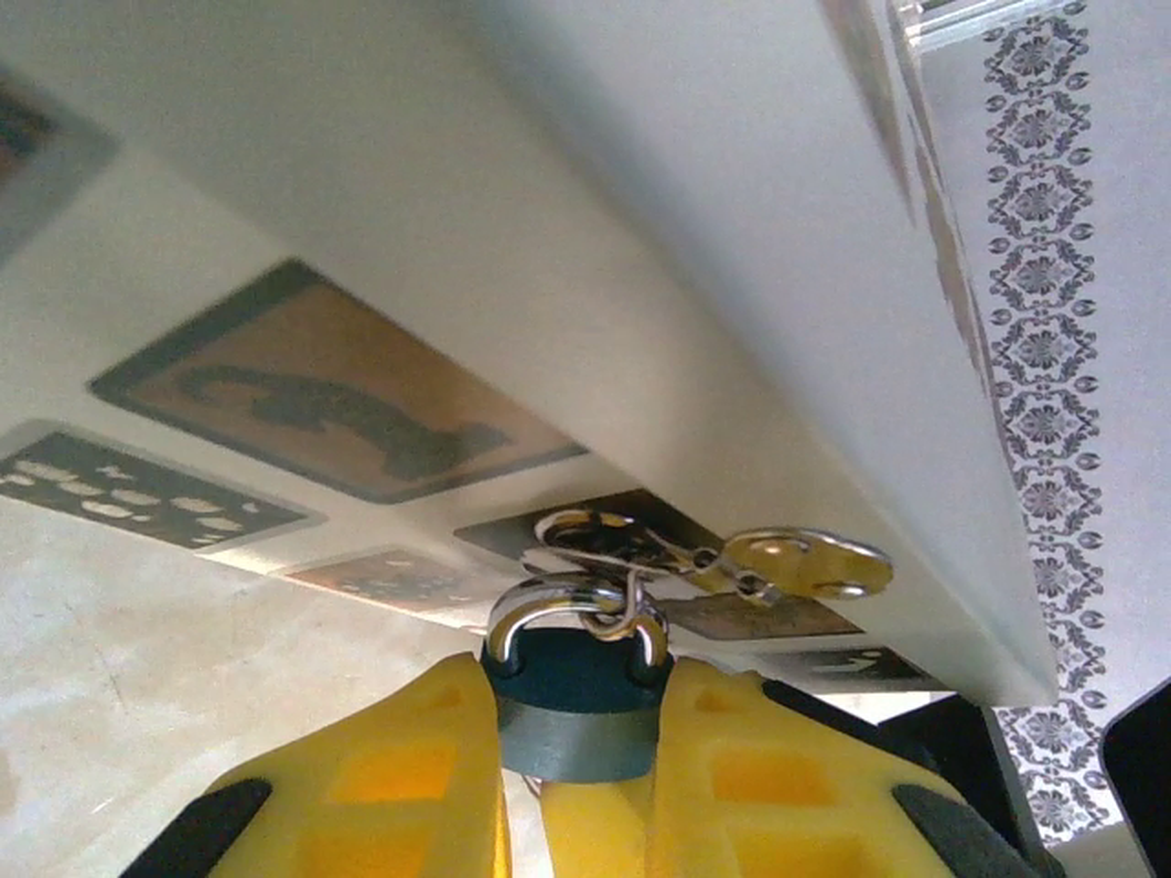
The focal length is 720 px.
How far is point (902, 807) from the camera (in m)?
0.06
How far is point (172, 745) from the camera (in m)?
0.12
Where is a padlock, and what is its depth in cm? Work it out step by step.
Location: (579, 695)
Edge pixels: (577, 577), (577, 781)
Apparent size = 781 − 577 = 204 px
Actual size ≈ 2.7 cm
Distance = focal length × actual size ÷ apparent size = 720 × 2.7 ÷ 204 = 9.5 cm
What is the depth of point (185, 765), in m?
0.12
